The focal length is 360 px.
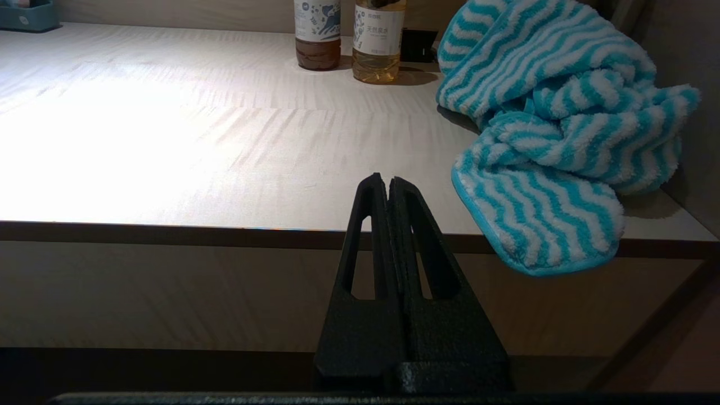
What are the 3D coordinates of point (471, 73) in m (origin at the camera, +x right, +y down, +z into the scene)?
(0.116, -0.137, 0.380)

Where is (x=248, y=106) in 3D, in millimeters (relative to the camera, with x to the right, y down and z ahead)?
(-130, -112, 418)

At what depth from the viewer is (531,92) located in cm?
33.3

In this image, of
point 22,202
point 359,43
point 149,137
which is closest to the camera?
point 22,202

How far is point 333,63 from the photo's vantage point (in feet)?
1.73

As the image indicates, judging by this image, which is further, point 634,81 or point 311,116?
point 311,116

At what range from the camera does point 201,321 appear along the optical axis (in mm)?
330

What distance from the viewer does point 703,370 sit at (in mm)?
310

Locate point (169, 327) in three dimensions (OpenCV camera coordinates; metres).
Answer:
(-0.180, 0.116, 0.336)

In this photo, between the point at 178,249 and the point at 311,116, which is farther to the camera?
the point at 311,116

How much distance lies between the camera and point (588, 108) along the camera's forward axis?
29.3 cm

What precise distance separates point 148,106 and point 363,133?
0.24 m

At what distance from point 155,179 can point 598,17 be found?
412 millimetres

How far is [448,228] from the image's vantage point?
27.2cm

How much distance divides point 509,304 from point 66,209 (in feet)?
1.19

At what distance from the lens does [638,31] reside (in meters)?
0.35

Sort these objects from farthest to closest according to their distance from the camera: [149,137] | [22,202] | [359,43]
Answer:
1. [359,43]
2. [149,137]
3. [22,202]

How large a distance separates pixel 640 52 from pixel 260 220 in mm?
335

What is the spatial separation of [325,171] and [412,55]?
13.82 inches

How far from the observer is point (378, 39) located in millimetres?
456

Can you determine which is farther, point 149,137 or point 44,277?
point 149,137

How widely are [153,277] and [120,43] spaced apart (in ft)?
1.60

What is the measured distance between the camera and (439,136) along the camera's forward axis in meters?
0.38
